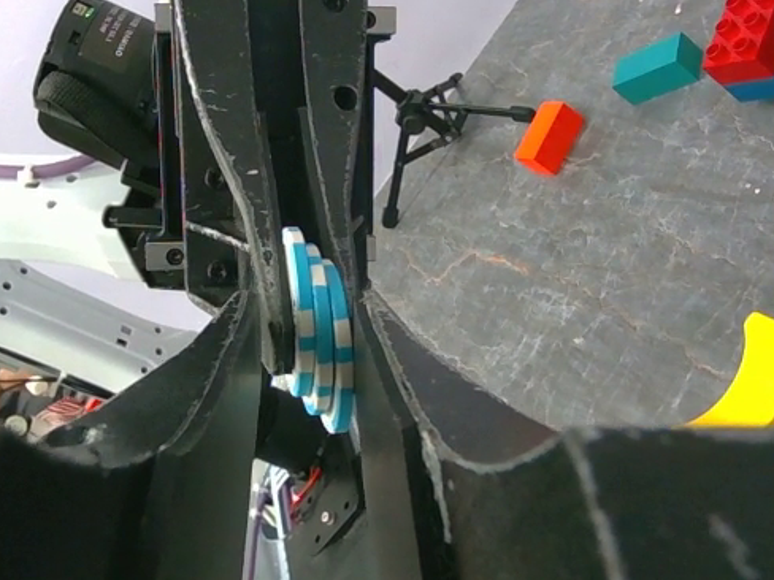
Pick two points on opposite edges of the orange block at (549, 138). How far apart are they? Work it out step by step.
Real size ≈ 5.4 cm
Edge pixels: (534, 168), (567, 105)
Size in pixels = √((567 - 534)² + (168 - 105)²) = 71 px
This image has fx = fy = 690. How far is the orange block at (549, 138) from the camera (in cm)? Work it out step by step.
Distance from the camera = focal length × real size / size in pixels = 690 × 5.4 / 71 = 52.5 cm
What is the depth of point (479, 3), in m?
0.77
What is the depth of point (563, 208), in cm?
49.9
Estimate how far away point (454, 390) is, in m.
0.09
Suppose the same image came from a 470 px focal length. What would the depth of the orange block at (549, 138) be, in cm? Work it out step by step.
Distance from the camera = focal length × real size / size in pixels = 470 × 5.4 / 71 = 35.7 cm
